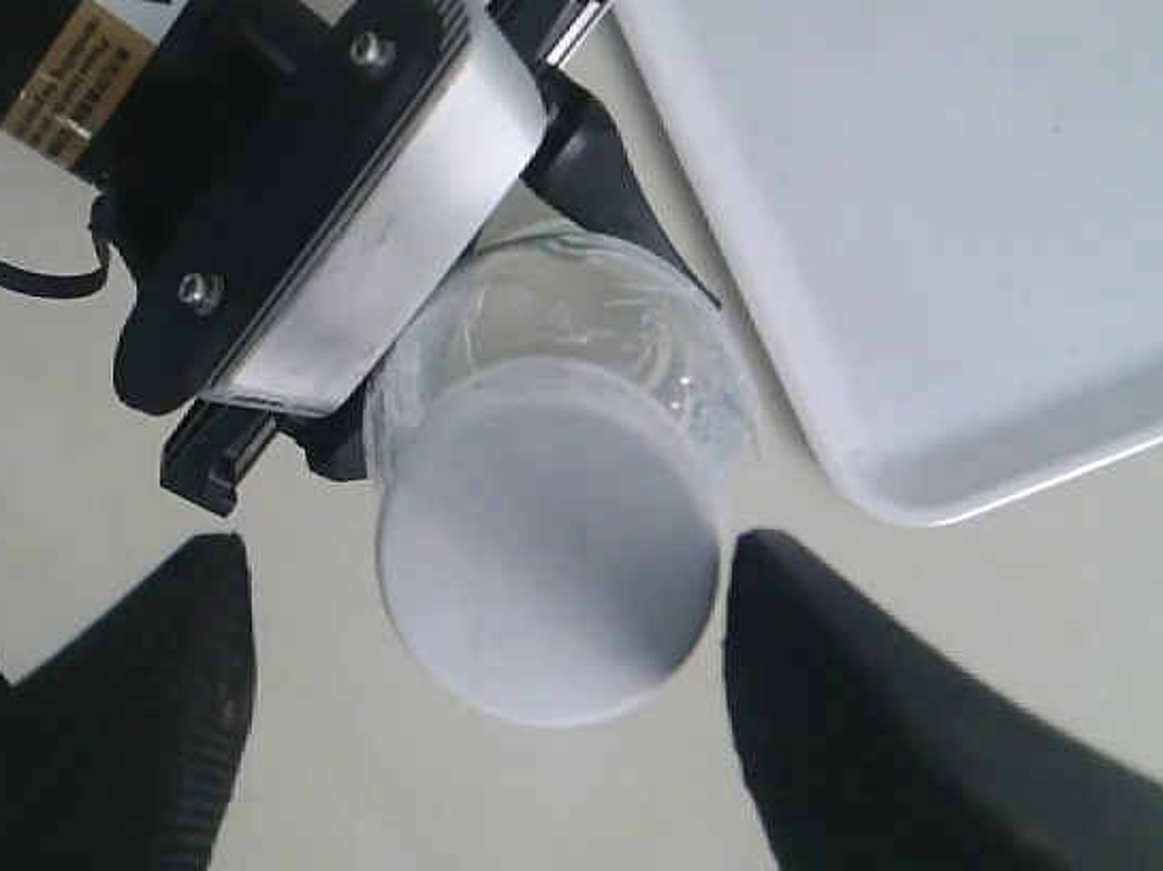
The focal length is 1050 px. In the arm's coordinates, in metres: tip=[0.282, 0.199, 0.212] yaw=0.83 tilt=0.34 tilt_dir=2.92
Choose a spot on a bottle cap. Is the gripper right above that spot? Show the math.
Bottle cap: pixel (547, 549)
Going straight down, the gripper lands at: (494, 614)
Offset right in the image ≈ 0.006 m
Offset up in the image ≈ 0.008 m
Image right, in the arm's axes = (cos(yaw), sin(yaw)) = (cos(0.83), sin(0.83)) = (0.675, 0.738)
Image up, in the arm's axes = (-sin(yaw), cos(yaw)) = (-0.738, 0.675)
Move = offset right × image right + offset up × image up = 0.006 × (0.675, 0.738) + 0.008 × (-0.738, 0.675) = (-0.002, 0.010) m
Goal = tip + move = (0.282, 0.199) + (-0.002, 0.010) = (0.280, 0.209) m
Length of the move = √((-0.002)² + 0.010²) = 0.010 m
Lined up (within 0.02 m)? 0.010 < 0.02, so yes
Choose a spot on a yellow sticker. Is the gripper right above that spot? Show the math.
Yellow sticker: pixel (112, 28)
Going straight down, the gripper lands at: (494, 614)
Offset right in the image ≈ -0.083 m
Offset up in the image ≈ 0.081 m
Image right, in the arm's axes = (cos(yaw), sin(yaw)) = (cos(0.83), sin(0.83)) = (0.675, 0.738)
Image up, in the arm's axes = (-sin(yaw), cos(yaw)) = (-0.738, 0.675)
Move = offset right × image right + offset up × image up = -0.083 × (0.675, 0.738) + 0.081 × (-0.738, 0.675) = (-0.116, -0.007) m
Goal = tip + move = (0.282, 0.199) + (-0.116, -0.007) = (0.166, 0.192) m
Length of the move = √((-0.116)² + (-0.007)²) = 0.116 m
Lined up (within 0.02 m)? 0.116 ≥ 0.02, so no
